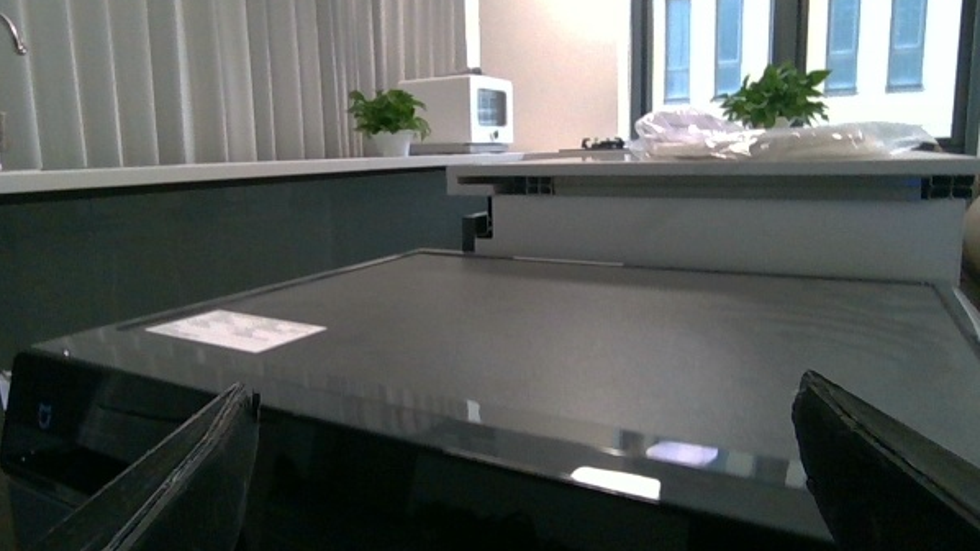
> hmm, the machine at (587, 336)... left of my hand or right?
right
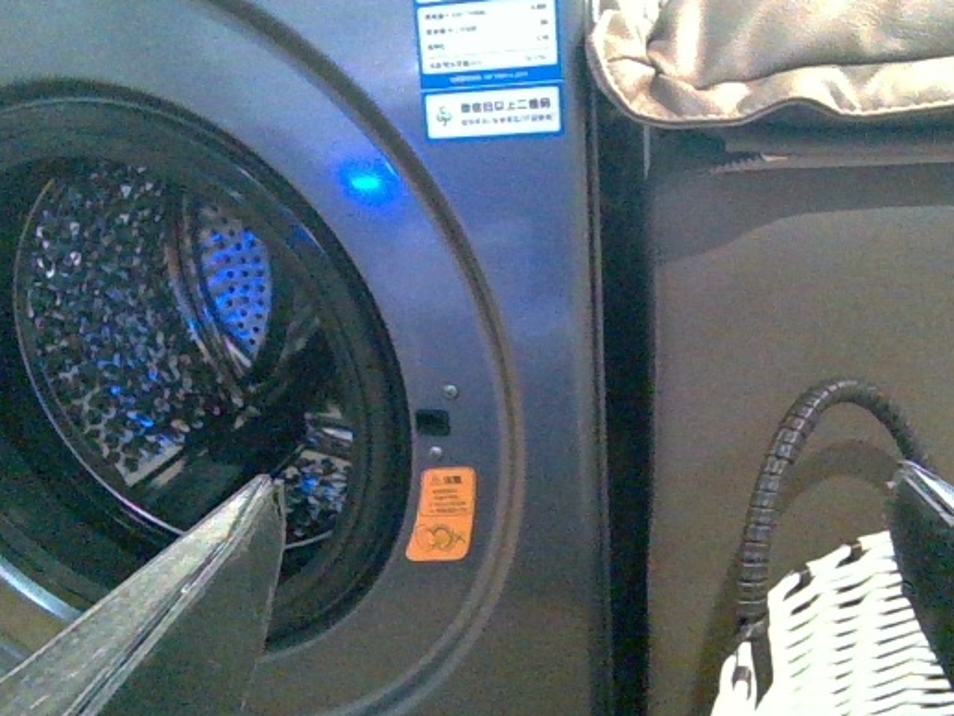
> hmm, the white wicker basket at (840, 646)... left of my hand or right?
right
